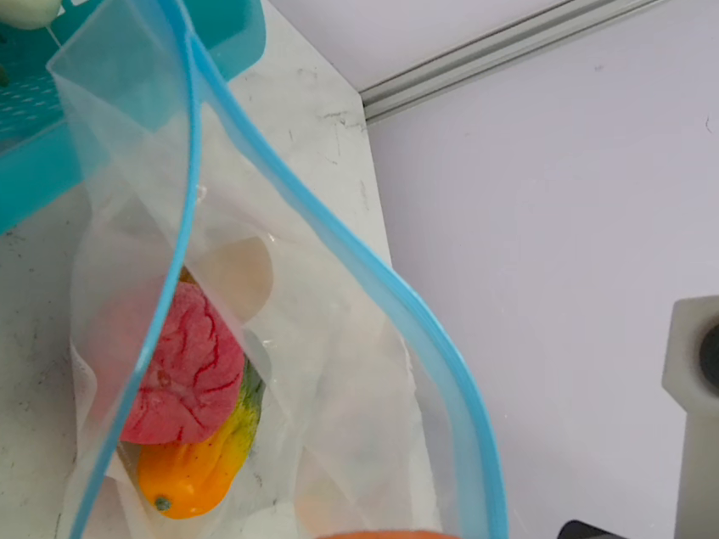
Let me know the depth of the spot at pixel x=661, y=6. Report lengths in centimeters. 69.1 centimeters
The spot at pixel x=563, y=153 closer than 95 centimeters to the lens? Yes
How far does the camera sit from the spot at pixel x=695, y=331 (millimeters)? 133 millimeters
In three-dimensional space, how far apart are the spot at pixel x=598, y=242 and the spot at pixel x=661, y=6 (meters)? 0.261 meters
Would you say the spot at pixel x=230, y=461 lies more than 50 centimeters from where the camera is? No
